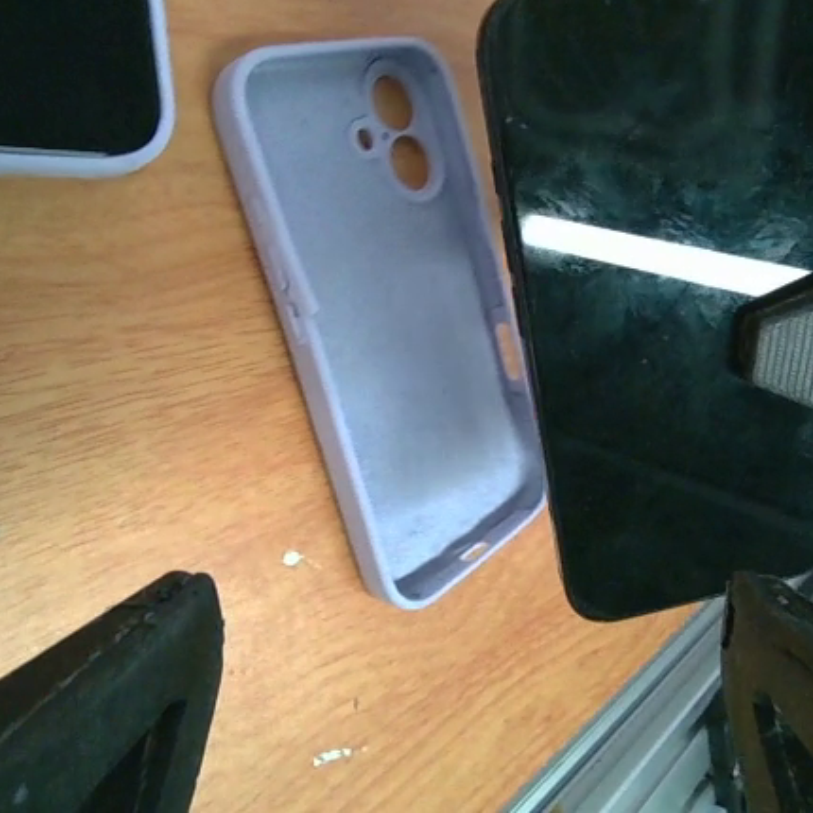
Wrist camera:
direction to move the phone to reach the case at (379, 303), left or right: left
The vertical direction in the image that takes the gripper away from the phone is down.
